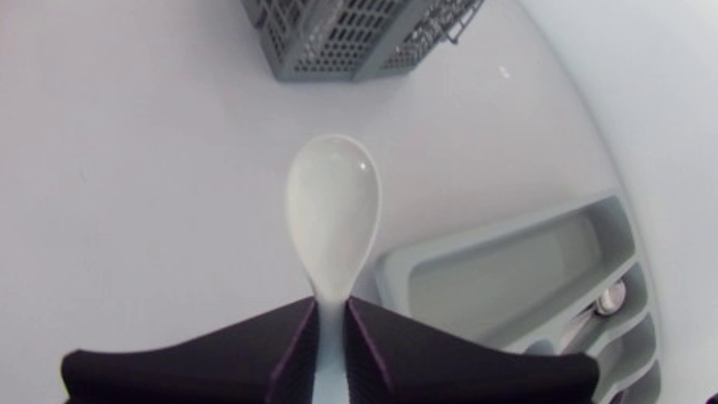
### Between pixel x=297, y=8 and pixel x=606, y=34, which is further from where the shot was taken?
Seen from the camera, of pixel x=606, y=34 and pixel x=297, y=8 the further one is pixel x=606, y=34.

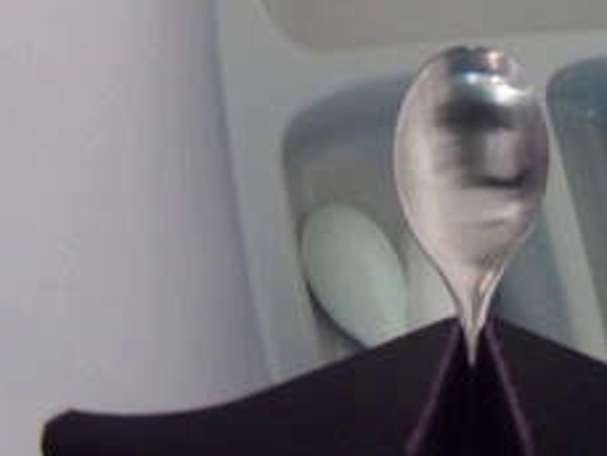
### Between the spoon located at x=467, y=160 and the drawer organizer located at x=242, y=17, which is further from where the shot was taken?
Seen from the camera, of the drawer organizer located at x=242, y=17 and the spoon located at x=467, y=160 the further one is the drawer organizer.

